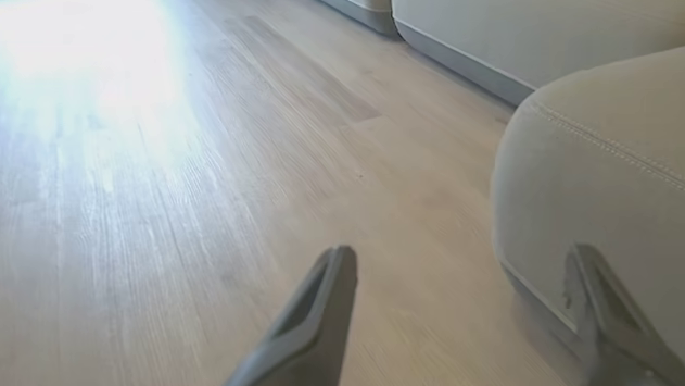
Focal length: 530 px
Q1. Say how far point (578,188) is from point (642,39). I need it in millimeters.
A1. Roughly 518mm.

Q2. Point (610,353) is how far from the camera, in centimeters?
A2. 7.4cm, roughly.

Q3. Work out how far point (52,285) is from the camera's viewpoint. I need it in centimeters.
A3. About 97.9cm.

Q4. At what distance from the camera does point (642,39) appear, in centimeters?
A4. Looks like 84.7cm.

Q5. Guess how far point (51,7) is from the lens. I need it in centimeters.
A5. Its depth is about 276.1cm.

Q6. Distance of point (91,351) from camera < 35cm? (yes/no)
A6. No

